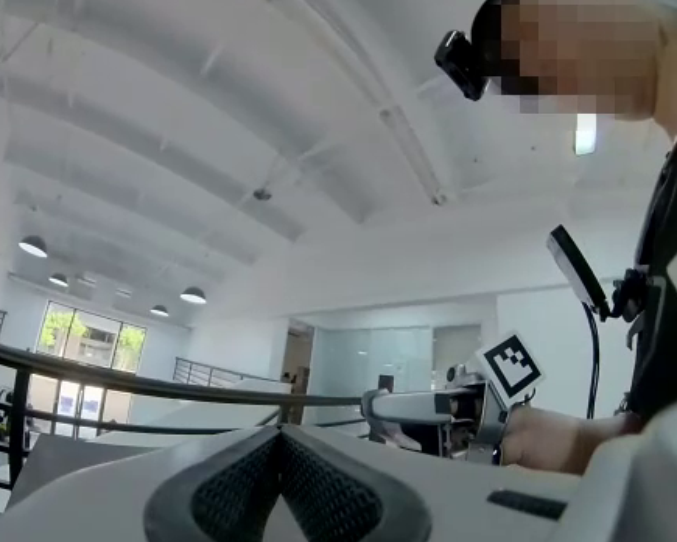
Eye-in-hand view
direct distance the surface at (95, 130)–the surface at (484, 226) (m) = 5.2
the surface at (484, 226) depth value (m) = 2.9
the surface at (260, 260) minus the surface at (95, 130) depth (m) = 3.2
